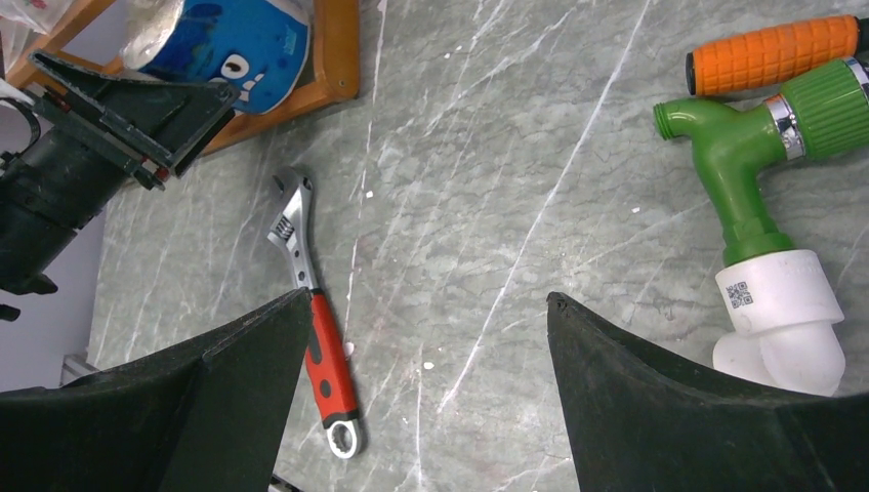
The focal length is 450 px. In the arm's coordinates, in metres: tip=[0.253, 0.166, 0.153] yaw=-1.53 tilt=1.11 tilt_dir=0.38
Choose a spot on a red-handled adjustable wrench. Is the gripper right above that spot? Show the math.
Red-handled adjustable wrench: at (288, 235)
Where the gripper would land: (568, 301)
Offset right in the picture ≈ -0.245 m
Offset up in the picture ≈ 0.058 m
Picture right, in the arm's axes = (cos(yaw), sin(yaw)) = (cos(-1.53), sin(-1.53)) = (0.041, -0.999)
Picture up, in the arm's axes = (-sin(yaw), cos(yaw)) = (0.999, 0.041)
Move = offset right * picture right + offset up * picture up = -0.245 * (0.041, -0.999) + 0.058 * (0.999, 0.041) = (0.048, 0.247) m
New position = tip + move = (0.253, 0.166) + (0.048, 0.247) = (0.301, 0.413) m
Distance to move = sqrt(0.048^2 + 0.247^2) = 0.252 m
Lined up (within 0.02 m)? 0.252 >= 0.02, so no
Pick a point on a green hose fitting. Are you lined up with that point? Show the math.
Green hose fitting: at (810, 122)
Where the gripper would land: (568, 301)
Offset right in the picture ≈ 0.117 m
Offset up in the picture ≈ 0.073 m
Picture right, in the arm's axes = (cos(yaw), sin(yaw)) = (cos(-1.53), sin(-1.53)) = (0.041, -0.999)
Picture up, in the arm's axes = (-sin(yaw), cos(yaw)) = (0.999, 0.041)
Move = offset right * picture right + offset up * picture up = 0.117 * (0.041, -0.999) + 0.073 * (0.999, 0.041) = (0.078, -0.114) m
New position = tip + move = (0.253, 0.166) + (0.078, -0.114) = (0.331, 0.052) m
Distance to move = sqrt(0.078^2 + (-0.114)^2) = 0.138 m
Lined up (within 0.02 m)? 0.138 >= 0.02, so no
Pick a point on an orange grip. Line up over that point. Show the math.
Orange grip: at (758, 58)
Where the gripper would land: (568, 301)
Offset right in the picture ≈ 0.103 m
Offset up in the picture ≈ 0.111 m
Picture right, in the arm's axes = (cos(yaw), sin(yaw)) = (cos(-1.53), sin(-1.53)) = (0.041, -0.999)
Picture up, in the arm's axes = (-sin(yaw), cos(yaw)) = (0.999, 0.041)
Move = offset right * picture right + offset up * picture up = 0.103 * (0.041, -0.999) + 0.111 * (0.999, 0.041) = (0.115, -0.098) m
New position = tip + move = (0.253, 0.166) + (0.115, -0.098) = (0.368, 0.068) m
Distance to move = sqrt(0.115^2 + (-0.098)^2) = 0.151 m
Already lined up (within 0.02 m)? 0.151 >= 0.02, so no
